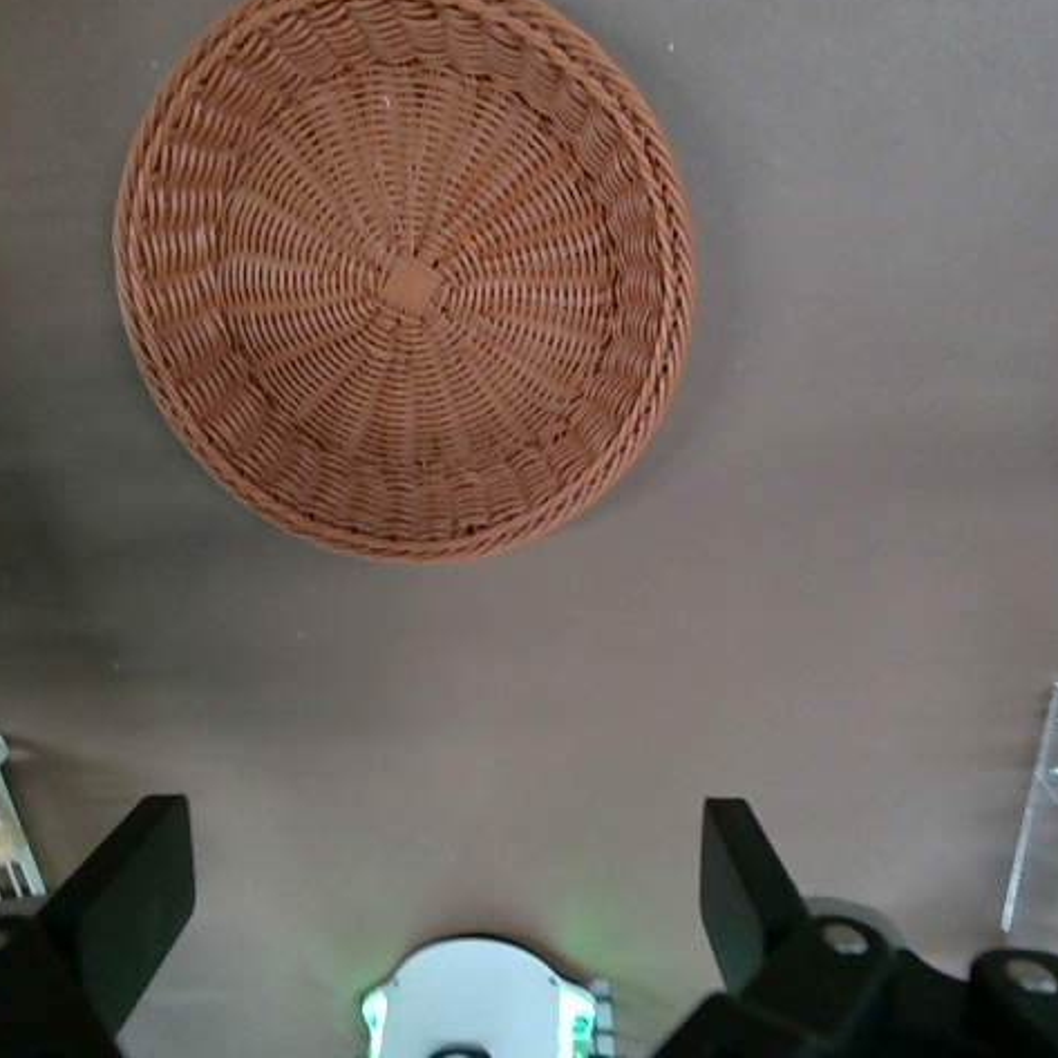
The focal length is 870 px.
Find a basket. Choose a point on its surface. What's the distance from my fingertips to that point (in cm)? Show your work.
Where the fingertips would meet: at (453, 810), depth ≈ 16.3 cm
Basket: at (405, 269), depth ≈ 46.7 cm
Forward = object depth - fingertip depth = 46.7 - 16.3 = 30.4 cm
Right of the fingertips ≈ -4.8 cm
Down from the fingertips ≈ -19.4 cm
Total distance = sqrt(forward^2 + right^2 + down^2) = sqrt(30.4^2 + (-4.8)^2 + (-19.4)^2) = 36.4 cm
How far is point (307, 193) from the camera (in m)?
0.46
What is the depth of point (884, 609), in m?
0.55
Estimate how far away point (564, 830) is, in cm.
63.5
